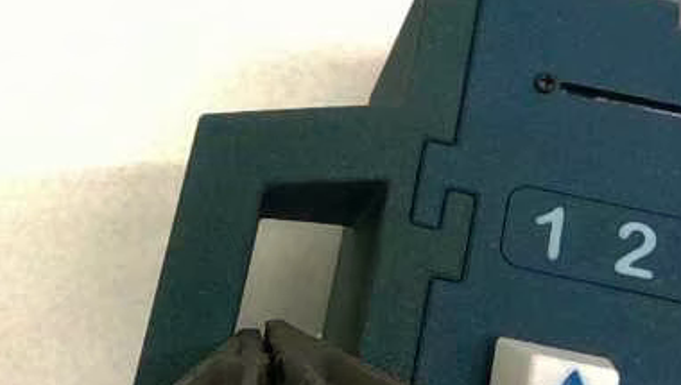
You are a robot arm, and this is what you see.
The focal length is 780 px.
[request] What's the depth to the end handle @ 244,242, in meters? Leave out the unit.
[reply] 0.137
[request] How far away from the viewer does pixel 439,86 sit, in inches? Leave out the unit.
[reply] 5.9
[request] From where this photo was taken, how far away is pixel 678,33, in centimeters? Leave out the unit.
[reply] 15.8
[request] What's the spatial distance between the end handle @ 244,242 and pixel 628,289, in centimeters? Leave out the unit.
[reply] 6.7
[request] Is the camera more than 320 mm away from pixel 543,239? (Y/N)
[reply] N.
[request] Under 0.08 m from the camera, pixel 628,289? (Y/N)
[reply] N.
